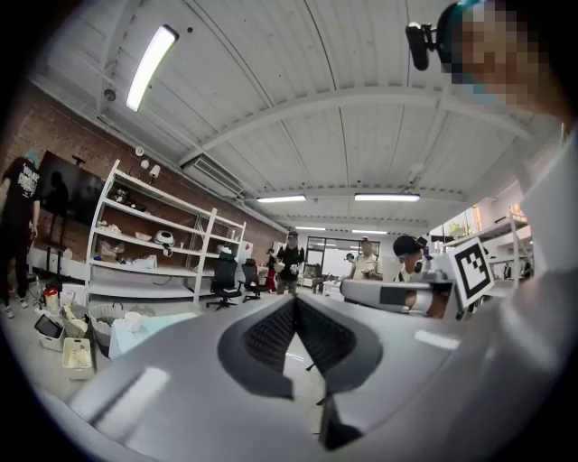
[request] distance camera the point at (398, 167)
Answer in m. Answer in a sentence.
[reply] I'd estimate 1.7 m.
[request] From the camera's point of view, is the point at (271, 189) or the point at (327, 244) farther away? Answer in a sentence.
[reply] The point at (327, 244) lies farther out.
[request] Need depth of the point at (219, 188) from the camera. Answer in m. Answer in a sentence.
[reply] The camera is 2.9 m from the point at (219, 188).
